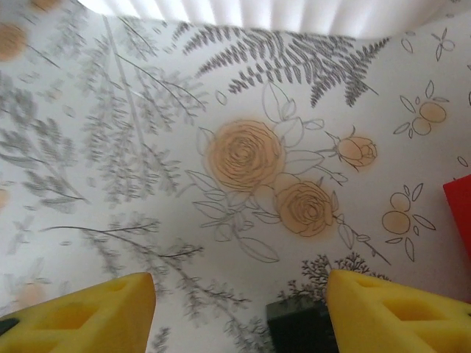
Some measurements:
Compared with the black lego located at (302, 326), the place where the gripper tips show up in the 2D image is higher.
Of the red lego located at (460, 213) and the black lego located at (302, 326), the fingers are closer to the black lego.
